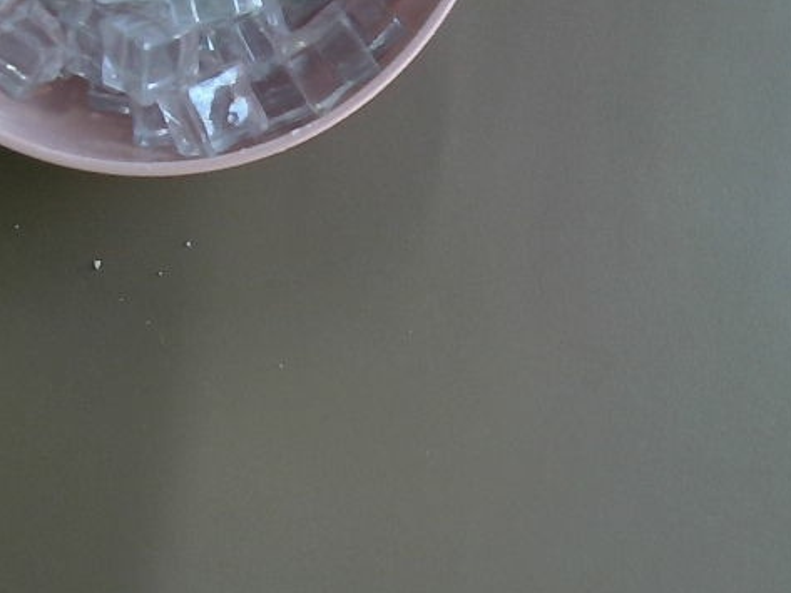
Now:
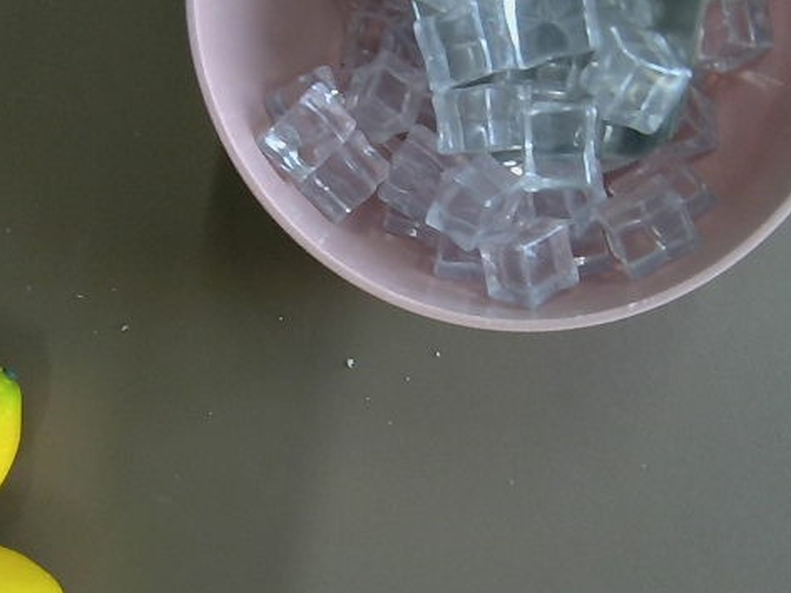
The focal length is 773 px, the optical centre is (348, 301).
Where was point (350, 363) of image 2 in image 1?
[97, 264]
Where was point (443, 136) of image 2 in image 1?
out of view
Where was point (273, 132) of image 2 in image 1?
out of view
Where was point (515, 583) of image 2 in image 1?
[300, 471]
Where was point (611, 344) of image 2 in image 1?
[365, 214]
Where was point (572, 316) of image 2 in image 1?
[240, 154]
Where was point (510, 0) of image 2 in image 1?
out of view
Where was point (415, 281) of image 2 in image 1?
[100, 148]
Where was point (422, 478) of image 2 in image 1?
[190, 376]
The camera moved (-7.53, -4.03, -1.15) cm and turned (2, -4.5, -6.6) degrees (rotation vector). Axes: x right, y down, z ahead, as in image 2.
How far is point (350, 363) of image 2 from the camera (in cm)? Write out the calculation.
Same point in image 1: (97, 264)
Lens distortion: small
With the camera's turn undone = (97, 264) rotated by (-2, 4.5, 6.6) degrees = (167, 267)
Parallax in x = 167 - 350 = -183 px
Pixels from centre = 167 - 348 = -181 px
Depth = (focal length * move right - pixels from centre * move ahead) / parallax = (773 * (-7.53) - (-181) * (-1.15)) / (-183) = (-5820.69 - 208.15) / (-183) = -6028.84 / (-183) = 32.9 cm
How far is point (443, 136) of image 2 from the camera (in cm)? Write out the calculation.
Same point in image 1: out of view, so can't triangulate
Estimated depth: about 24.7 cm
